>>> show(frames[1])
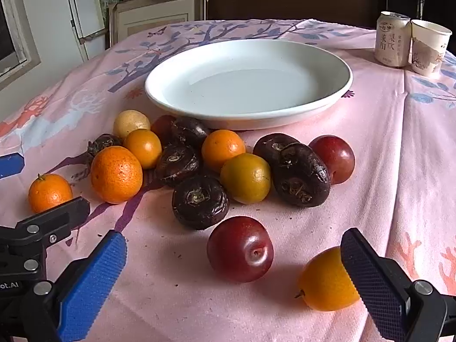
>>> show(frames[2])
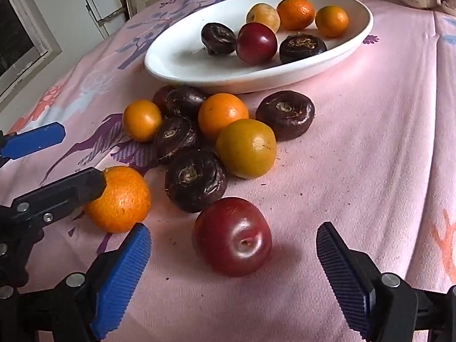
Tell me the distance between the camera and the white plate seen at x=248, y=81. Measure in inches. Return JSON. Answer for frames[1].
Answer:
{"estimate_in": 13.9}
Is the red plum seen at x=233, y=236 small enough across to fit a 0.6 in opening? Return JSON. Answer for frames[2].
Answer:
{"estimate": false}
